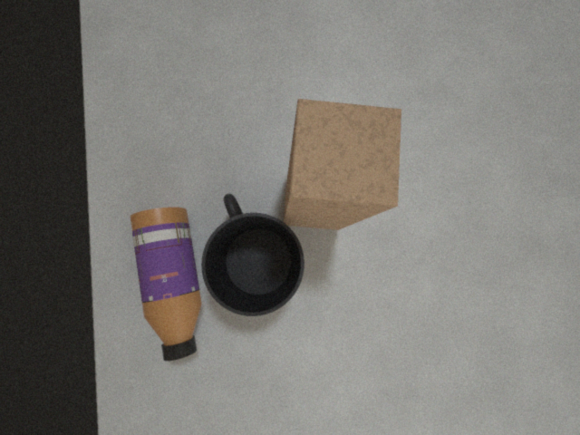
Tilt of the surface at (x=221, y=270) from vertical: 6°
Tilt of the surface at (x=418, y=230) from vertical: 90°
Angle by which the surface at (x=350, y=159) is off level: 0°
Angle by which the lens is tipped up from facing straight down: 7°
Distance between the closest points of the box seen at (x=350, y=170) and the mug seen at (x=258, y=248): 0.5 cm
